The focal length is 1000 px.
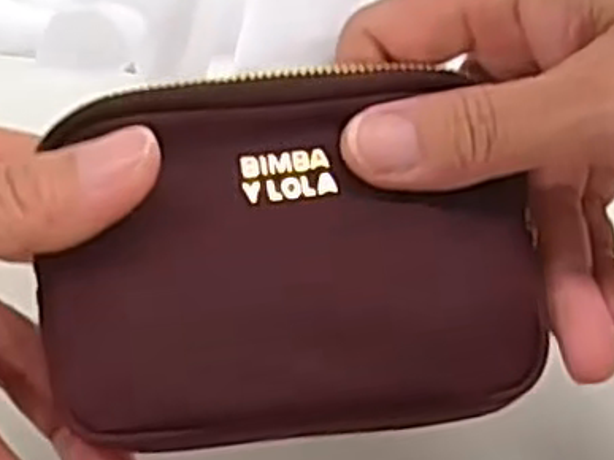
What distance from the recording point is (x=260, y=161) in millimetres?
232

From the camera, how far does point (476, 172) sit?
0.727 ft

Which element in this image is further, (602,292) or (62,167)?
(602,292)

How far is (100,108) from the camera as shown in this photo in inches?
9.04

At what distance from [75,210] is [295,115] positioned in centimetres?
5.8

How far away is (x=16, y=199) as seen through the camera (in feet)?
0.67

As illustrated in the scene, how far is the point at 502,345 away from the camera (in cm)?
22.3

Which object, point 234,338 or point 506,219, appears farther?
point 506,219

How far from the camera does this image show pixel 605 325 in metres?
0.23

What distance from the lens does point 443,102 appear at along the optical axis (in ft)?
0.73

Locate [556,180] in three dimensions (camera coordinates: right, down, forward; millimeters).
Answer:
(64, -13, 253)

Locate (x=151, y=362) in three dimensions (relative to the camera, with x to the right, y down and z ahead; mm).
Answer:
(-32, 27, 209)

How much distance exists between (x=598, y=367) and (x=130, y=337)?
4.19 inches

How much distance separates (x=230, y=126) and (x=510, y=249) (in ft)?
0.23

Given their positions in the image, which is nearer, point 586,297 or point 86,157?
point 86,157

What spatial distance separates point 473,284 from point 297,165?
0.05 m

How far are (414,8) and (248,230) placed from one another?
0.07 m

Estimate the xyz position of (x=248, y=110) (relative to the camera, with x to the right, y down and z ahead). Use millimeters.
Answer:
(-14, -28, 236)

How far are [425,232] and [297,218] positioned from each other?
0.03 metres

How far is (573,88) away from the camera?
0.21 m

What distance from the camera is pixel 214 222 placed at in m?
0.22
